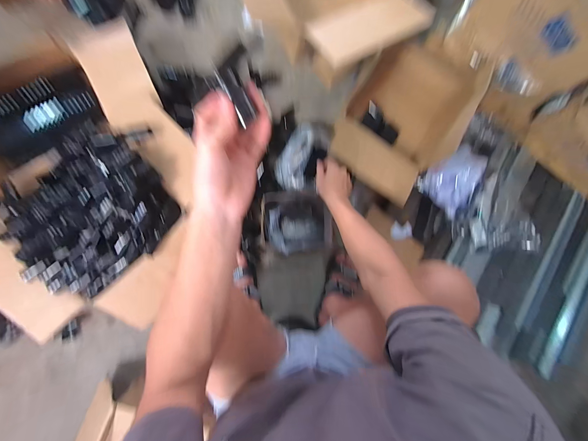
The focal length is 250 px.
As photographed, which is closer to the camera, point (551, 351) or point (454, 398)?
point (454, 398)

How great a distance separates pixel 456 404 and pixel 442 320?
12.3cm

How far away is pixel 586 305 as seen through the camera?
87.4 cm

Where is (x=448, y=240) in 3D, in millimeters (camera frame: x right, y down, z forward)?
(506, 65, 828)

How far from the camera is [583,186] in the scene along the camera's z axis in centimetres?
82.4

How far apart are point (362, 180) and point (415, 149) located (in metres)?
0.301

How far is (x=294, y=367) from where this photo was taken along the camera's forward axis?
0.503 meters

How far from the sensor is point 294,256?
31.83 inches

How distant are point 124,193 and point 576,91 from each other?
1.117m

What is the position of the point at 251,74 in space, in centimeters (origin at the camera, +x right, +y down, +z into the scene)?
(-12.7, -43.7, 76.3)

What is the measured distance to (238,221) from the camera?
1.022 feet

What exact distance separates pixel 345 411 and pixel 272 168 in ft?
2.111

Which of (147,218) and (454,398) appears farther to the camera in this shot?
(147,218)

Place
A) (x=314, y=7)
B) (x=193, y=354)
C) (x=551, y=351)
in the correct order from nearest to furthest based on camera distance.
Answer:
1. (x=193, y=354)
2. (x=314, y=7)
3. (x=551, y=351)

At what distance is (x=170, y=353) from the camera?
0.310 metres

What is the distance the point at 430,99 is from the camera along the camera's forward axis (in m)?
0.808

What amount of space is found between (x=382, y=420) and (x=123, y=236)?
23.70 inches

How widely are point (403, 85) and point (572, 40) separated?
397 mm

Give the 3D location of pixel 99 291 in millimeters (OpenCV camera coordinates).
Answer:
(-473, 173, 622)

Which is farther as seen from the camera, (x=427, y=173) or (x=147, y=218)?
(x=427, y=173)

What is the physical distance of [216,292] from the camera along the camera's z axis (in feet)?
1.020

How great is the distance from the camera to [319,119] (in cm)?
81.7

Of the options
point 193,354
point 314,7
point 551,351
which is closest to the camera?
point 193,354
